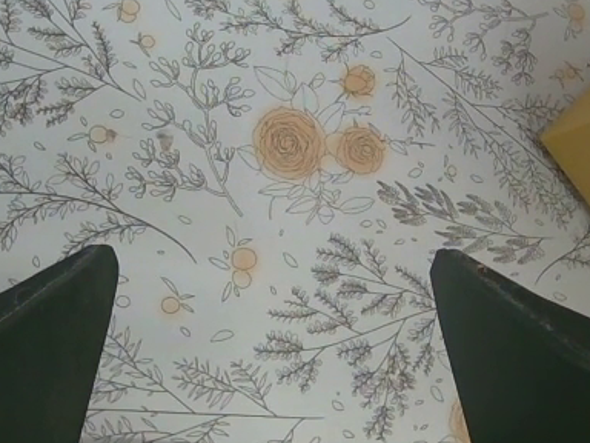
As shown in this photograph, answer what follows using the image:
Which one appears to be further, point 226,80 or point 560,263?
point 560,263

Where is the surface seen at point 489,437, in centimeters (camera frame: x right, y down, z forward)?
(3.7, 4.1, 11.6)

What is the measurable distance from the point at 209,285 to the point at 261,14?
0.147 metres

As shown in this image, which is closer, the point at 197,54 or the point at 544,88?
the point at 197,54

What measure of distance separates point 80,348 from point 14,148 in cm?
18.3

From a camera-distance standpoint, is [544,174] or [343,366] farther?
[544,174]

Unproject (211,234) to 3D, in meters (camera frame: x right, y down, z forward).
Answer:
(-0.042, 0.006, 0.300)

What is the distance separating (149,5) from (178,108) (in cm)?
5.7

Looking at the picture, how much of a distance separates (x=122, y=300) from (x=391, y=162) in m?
0.160

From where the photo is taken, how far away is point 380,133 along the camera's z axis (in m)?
0.335

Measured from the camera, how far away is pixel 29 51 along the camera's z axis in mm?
284

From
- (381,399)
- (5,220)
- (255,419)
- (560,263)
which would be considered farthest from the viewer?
(560,263)

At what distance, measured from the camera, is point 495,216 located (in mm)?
350

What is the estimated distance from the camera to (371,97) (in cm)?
33.5

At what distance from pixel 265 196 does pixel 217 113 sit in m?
0.049

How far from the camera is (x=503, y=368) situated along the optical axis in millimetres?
108

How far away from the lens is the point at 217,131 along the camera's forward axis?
30.7cm

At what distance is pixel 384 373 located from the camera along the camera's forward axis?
31.9cm

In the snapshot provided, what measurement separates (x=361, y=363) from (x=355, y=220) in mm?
74

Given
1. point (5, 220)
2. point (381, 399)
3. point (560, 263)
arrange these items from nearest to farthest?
point (5, 220) < point (381, 399) < point (560, 263)

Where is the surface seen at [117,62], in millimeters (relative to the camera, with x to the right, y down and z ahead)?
(-89, -80, 296)

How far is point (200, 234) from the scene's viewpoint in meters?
0.299

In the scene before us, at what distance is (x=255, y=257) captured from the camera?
306mm
